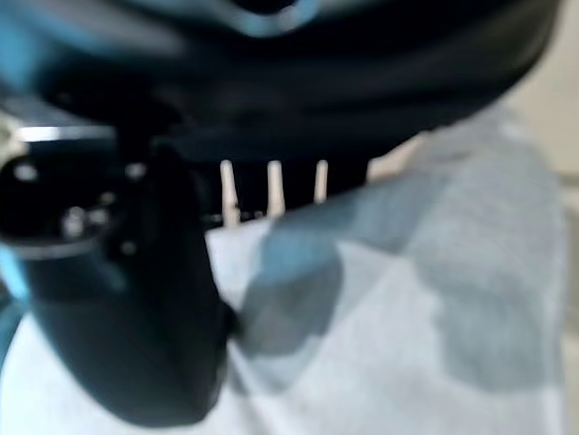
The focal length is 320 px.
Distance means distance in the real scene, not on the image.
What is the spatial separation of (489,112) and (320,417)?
158 millimetres

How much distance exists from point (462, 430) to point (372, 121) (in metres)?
0.123

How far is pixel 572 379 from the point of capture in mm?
161

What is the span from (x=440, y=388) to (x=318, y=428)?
50mm

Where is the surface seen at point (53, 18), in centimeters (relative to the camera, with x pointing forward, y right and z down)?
(4.8, -3.4, -2.9)

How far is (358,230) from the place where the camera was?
12.2cm

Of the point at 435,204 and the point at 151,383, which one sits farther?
the point at 435,204

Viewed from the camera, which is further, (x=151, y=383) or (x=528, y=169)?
(x=528, y=169)

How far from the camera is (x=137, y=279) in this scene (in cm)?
7.0

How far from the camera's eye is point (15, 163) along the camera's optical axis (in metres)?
0.067

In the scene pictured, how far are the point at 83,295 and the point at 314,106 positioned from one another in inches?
2.46

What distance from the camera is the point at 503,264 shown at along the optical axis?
0.463ft

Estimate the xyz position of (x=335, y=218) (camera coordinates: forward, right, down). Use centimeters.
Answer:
(12.7, 1.8, 0.0)

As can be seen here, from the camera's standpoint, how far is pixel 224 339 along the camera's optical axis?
0.111m

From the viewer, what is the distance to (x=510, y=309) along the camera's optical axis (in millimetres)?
135

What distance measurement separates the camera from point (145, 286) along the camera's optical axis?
73 mm

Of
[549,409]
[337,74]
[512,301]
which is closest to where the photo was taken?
[337,74]

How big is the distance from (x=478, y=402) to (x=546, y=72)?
0.556ft

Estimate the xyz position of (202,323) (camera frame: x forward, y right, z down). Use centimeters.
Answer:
(9.4, -2.6, 3.2)

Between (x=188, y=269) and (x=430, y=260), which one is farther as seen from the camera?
(x=430, y=260)

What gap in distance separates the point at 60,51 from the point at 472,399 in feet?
0.521

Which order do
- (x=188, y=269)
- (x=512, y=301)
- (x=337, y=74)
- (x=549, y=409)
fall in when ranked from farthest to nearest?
(x=512, y=301)
(x=549, y=409)
(x=188, y=269)
(x=337, y=74)

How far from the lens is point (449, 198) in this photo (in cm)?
13.0
